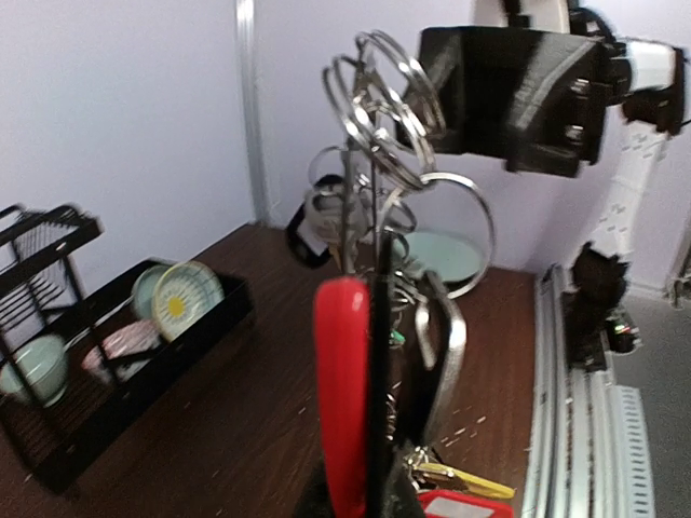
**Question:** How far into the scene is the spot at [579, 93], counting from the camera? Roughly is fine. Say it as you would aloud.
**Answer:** thirteen centimetres

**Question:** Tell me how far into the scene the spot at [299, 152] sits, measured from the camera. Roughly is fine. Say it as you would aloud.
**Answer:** eighty-four centimetres

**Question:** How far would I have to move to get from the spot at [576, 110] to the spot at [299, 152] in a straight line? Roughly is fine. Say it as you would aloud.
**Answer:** seventy-seven centimetres

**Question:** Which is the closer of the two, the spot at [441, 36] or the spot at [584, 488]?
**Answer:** the spot at [441, 36]

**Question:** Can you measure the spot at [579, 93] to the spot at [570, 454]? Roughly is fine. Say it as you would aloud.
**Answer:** thirty-nine centimetres

